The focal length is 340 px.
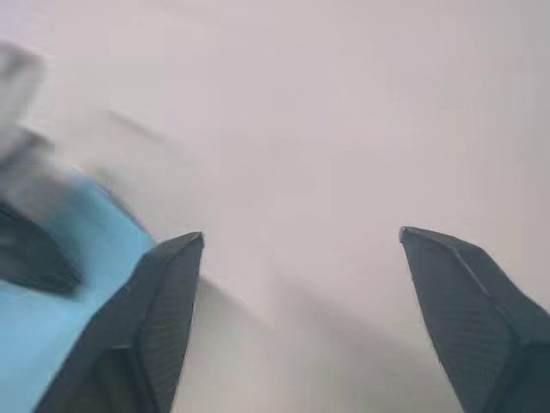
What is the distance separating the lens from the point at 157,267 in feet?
0.235

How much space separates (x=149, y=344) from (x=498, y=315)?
6.2 cm

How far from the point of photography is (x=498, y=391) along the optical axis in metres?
0.059

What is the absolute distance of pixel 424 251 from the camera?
0.280 feet

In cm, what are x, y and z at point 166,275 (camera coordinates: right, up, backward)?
(-2.2, -1.5, -6.9)

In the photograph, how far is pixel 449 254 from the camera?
0.074 meters

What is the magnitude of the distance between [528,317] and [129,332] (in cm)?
6.9

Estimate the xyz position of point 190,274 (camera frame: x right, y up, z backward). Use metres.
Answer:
(-0.021, -0.018, -0.084)

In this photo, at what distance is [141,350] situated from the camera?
57 millimetres

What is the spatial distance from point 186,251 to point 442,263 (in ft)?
0.200

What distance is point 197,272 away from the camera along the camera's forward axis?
0.092 metres

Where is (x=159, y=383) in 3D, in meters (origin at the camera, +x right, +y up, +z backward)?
(-0.022, -0.034, -0.063)

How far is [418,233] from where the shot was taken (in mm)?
90

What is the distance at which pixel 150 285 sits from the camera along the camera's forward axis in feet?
0.218

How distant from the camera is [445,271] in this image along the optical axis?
75 mm
